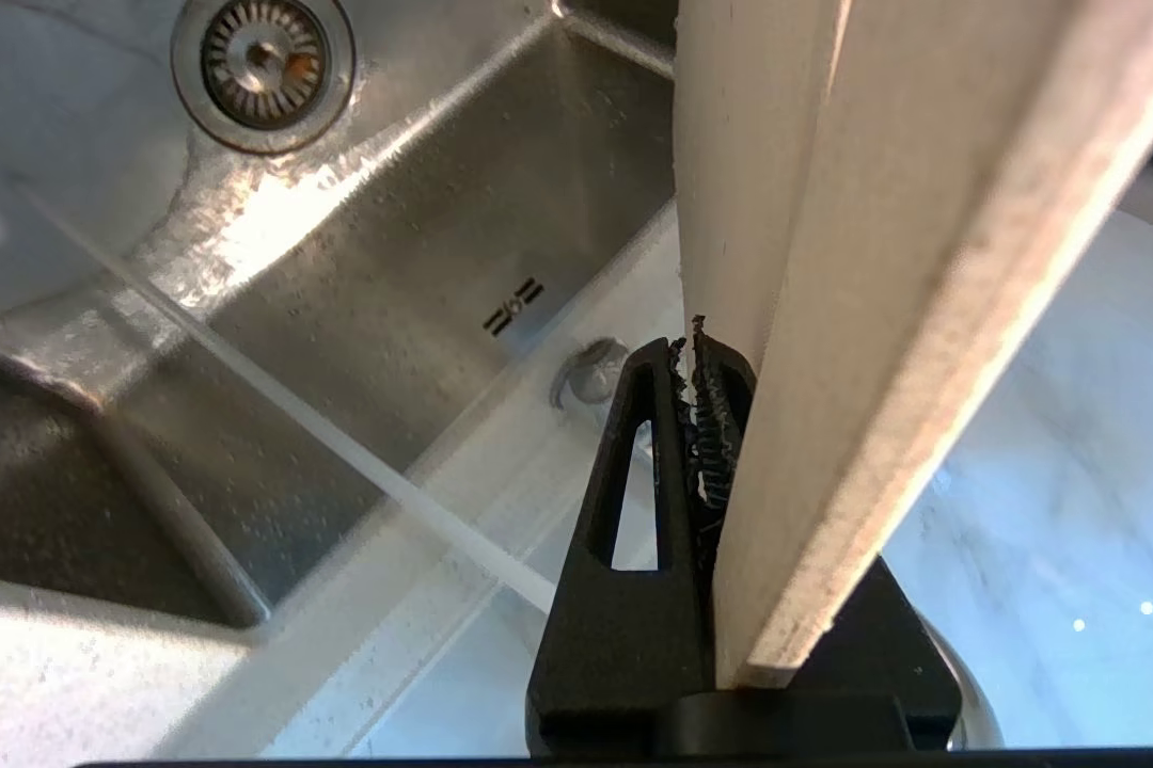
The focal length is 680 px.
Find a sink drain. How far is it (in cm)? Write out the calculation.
Position in the image: (264, 57)
Edges: (175, 76), (351, 76)
Span in the image = 351 − 175 = 176 px
Real span ≈ 11.0 cm
Distance = focal length × real span ÷ span in the image = 680 × 11.0 ÷ 176 = 42.5 cm
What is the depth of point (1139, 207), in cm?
59.4
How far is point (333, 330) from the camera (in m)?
0.466
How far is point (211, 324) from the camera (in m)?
0.463
